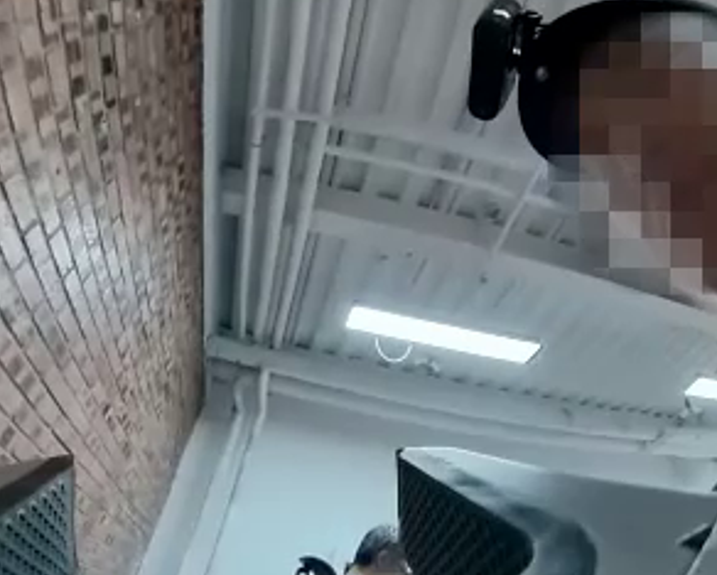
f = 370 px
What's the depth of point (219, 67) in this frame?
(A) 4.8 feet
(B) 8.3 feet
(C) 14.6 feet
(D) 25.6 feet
(A) 4.8 feet
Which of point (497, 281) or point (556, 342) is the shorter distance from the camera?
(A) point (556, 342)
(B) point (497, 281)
(B) point (497, 281)
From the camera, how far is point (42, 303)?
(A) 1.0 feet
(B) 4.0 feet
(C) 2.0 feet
(C) 2.0 feet
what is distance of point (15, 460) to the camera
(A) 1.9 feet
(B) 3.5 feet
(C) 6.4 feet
(A) 1.9 feet
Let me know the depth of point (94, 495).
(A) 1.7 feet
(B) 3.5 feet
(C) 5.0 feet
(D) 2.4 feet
(B) 3.5 feet
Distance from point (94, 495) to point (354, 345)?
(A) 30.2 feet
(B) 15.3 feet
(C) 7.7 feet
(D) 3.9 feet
(C) 7.7 feet
